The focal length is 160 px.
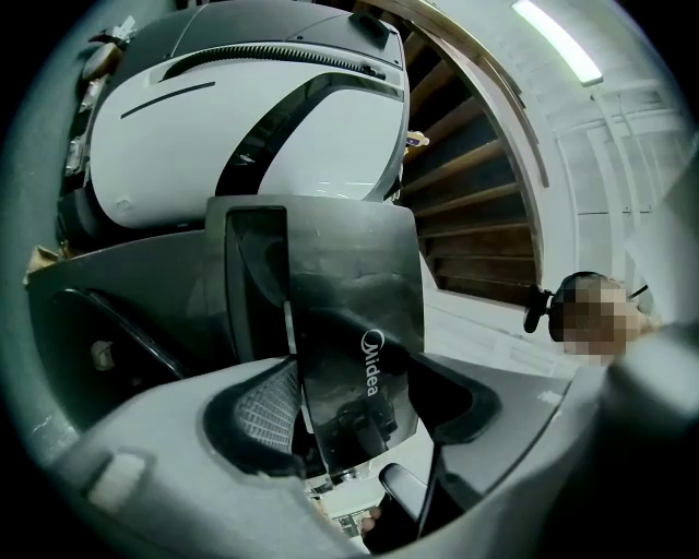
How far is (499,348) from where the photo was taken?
117.1cm

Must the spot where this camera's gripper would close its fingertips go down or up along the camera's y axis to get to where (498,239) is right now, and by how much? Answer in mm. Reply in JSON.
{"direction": "up", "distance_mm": 347}

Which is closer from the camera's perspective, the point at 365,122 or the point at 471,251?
the point at 365,122

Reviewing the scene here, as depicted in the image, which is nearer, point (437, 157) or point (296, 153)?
point (296, 153)

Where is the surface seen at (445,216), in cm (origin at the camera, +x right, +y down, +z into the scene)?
(88.4, -56.2, 139.6)

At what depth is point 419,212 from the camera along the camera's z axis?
4.958ft

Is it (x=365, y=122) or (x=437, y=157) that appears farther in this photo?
(x=437, y=157)

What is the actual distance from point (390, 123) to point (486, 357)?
2.27m

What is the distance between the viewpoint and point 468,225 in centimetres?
117.9

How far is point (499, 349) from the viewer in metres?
1.17

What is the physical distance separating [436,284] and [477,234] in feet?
3.05

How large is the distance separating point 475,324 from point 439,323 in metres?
0.80

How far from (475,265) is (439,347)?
1401 mm

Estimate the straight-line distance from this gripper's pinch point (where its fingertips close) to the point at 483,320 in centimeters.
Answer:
183.7

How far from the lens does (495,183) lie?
78.2 centimetres

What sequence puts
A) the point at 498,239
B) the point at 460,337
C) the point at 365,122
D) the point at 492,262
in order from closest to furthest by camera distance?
the point at 365,122, the point at 498,239, the point at 492,262, the point at 460,337

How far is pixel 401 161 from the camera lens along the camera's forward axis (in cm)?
39.9

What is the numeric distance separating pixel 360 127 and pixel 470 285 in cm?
195.6

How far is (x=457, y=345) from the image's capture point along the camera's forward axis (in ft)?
6.22

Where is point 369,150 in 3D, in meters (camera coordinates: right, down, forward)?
(0.042, -0.296, 0.332)

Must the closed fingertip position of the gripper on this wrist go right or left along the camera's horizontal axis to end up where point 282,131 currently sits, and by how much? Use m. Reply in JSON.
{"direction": "left", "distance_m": 0.144}

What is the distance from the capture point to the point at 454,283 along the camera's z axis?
187.0cm

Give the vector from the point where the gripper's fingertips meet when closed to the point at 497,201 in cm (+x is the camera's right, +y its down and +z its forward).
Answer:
(105.1, -59.6, 79.8)

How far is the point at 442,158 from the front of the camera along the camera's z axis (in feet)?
3.20

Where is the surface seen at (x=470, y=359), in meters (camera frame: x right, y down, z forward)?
(1.489, 1.056, 1.685)

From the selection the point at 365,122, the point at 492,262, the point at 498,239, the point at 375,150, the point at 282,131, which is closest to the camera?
the point at 282,131

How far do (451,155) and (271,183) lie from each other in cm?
123.1
